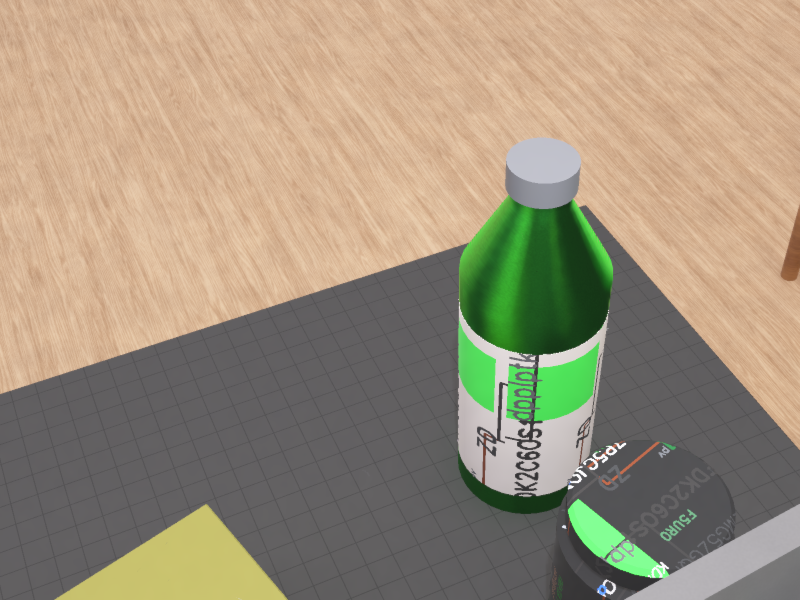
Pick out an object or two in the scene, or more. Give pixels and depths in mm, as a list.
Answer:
- bottle (531,335): 494 mm

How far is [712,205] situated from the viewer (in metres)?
2.15

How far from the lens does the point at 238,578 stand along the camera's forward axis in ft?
1.61

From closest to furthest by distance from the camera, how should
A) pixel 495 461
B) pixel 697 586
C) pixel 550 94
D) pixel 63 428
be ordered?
pixel 697 586 → pixel 495 461 → pixel 63 428 → pixel 550 94

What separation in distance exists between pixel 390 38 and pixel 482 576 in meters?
2.14

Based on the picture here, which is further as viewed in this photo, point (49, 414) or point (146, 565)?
point (49, 414)

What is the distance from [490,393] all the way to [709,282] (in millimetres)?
1554

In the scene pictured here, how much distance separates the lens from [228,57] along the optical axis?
2546mm

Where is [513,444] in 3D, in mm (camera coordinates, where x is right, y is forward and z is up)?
(53, 548, -68)

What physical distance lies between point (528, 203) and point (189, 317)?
156.9 centimetres

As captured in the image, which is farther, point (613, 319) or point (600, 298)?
point (613, 319)

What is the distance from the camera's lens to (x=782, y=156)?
2243mm

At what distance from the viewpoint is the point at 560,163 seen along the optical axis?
46.9 centimetres

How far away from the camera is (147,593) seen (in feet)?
1.60

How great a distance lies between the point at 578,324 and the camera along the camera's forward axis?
1.624 feet

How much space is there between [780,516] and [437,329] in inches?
14.58

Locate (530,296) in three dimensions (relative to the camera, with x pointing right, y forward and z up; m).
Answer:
(0.054, 0.486, 0.001)

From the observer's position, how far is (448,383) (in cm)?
64.8
